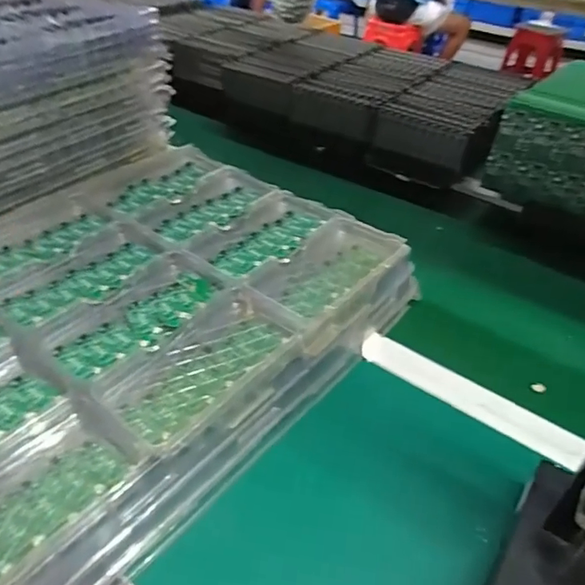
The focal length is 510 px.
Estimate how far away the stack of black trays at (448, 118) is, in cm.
95.5
